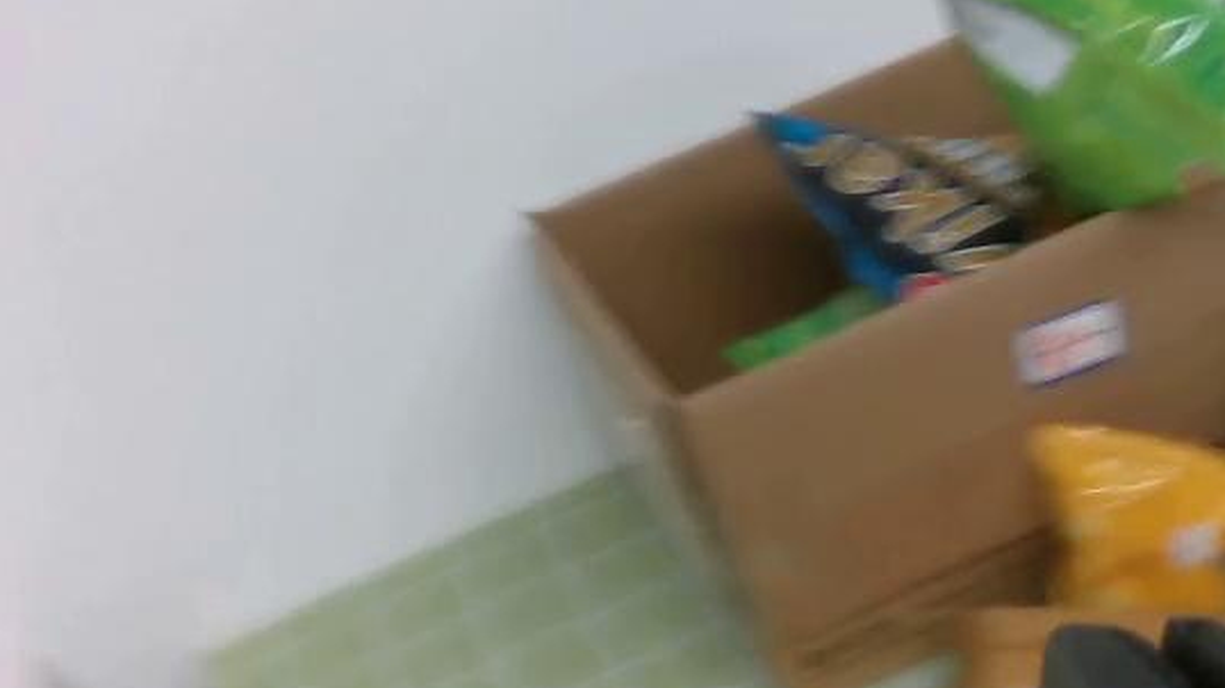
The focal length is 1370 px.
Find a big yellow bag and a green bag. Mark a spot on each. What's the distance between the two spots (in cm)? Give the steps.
Big yellow bag: pixel (1157, 511), depth ≈ 47.8 cm
Green bag: pixel (1141, 67), depth ≈ 46.1 cm
Difference in the image plane ≈ 15.0 cm
Depth difference = 47.8 − 46.1 = 1.7 cm
Distance = √(difference in the image plane² + depth difference²) = √(15.0² + 1.7²) = 15.1 cm
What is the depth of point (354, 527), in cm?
69.0
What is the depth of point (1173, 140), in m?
0.460
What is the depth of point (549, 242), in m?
0.616
